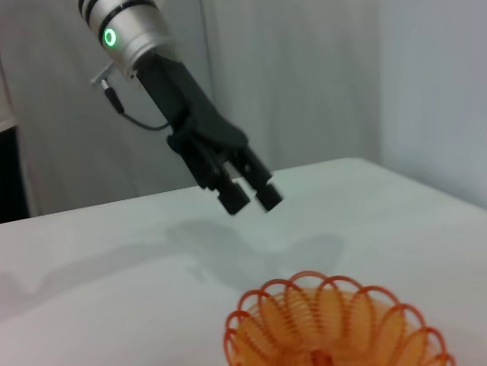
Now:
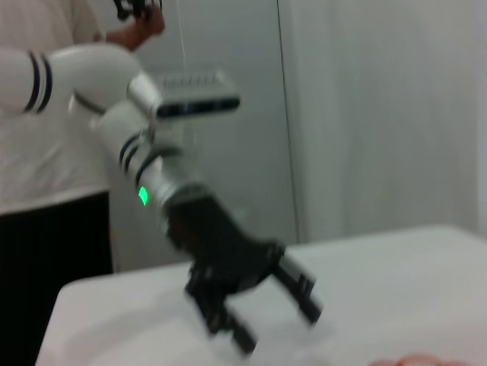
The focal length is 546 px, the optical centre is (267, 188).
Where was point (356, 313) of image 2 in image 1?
[263, 240]
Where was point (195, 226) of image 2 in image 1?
moved
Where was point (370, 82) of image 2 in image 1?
[289, 23]
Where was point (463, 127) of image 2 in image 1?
[372, 68]
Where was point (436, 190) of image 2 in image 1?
[349, 130]
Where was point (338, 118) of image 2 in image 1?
[259, 59]
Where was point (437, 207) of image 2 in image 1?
[349, 146]
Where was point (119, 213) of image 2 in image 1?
[36, 156]
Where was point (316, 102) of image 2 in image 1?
[238, 43]
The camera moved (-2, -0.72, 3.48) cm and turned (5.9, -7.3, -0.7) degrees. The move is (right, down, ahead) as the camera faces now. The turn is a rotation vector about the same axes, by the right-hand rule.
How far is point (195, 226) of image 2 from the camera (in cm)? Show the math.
In image 1: it moved, so can't triangulate
Depth by eye: about 44.1 cm
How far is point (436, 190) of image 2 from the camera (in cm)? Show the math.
In image 1: (349, 130)
Lens distortion: small
Without the rotation = (349, 130) rotated by (-5.9, 7.3, 0.7) degrees = (422, 187)
Shift in x = 422 - 436 = -14 px
Pixels from centre = 422 - 267 = 155 px
Depth = (focal length * move right - pixels from centre * move ahead) / shift = (546 * (-2) - 155 * 3.48) / (-14) = (-1092 - 539.4) / (-14) = -1631.4 / (-14) = 116.5 cm
